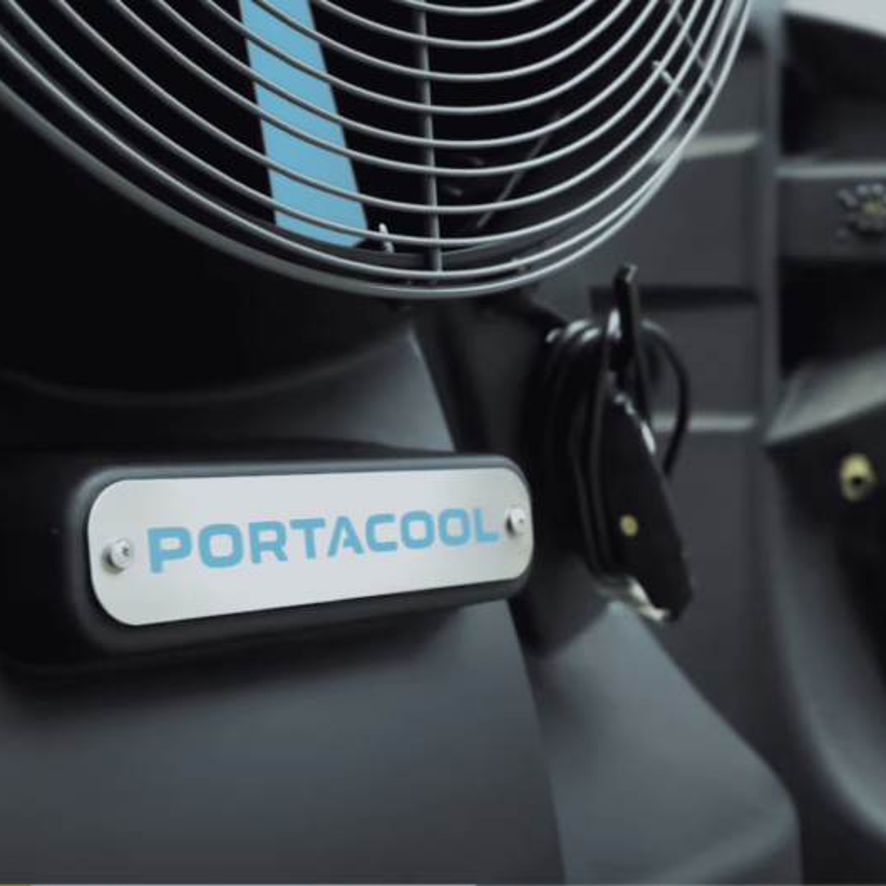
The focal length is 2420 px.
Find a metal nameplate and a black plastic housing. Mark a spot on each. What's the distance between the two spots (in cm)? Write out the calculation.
Metal nameplate: at (300, 540), depth ≈ 130.1 cm
Black plastic housing: at (51, 551), depth ≈ 122.2 cm
Offset in the image plane ≈ 11.1 cm
Depth offset = 130.1 - 122.2 = 7.9 cm
Distance = sqrt(offset in the image plane^2 + depth offset^2) = sqrt(11.1^2 + 7.9^2) = 13.6 cm
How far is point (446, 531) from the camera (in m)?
1.381
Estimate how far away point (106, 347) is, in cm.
130.1
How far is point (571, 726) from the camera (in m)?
1.764
